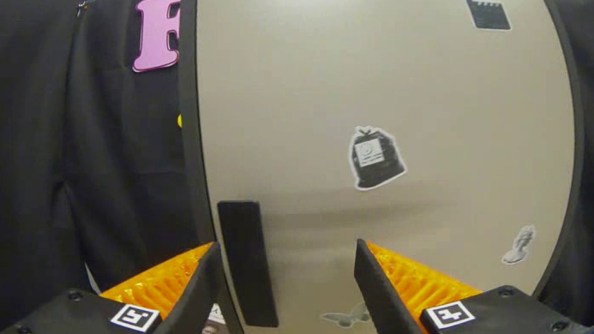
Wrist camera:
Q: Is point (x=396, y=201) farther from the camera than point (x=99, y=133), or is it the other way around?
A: point (x=99, y=133)
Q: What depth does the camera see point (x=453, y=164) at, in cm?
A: 18.6 cm
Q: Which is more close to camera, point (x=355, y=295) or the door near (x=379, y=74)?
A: the door near (x=379, y=74)
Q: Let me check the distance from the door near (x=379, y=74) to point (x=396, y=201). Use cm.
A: 10.7 cm
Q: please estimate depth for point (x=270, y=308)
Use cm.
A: 21.1 cm
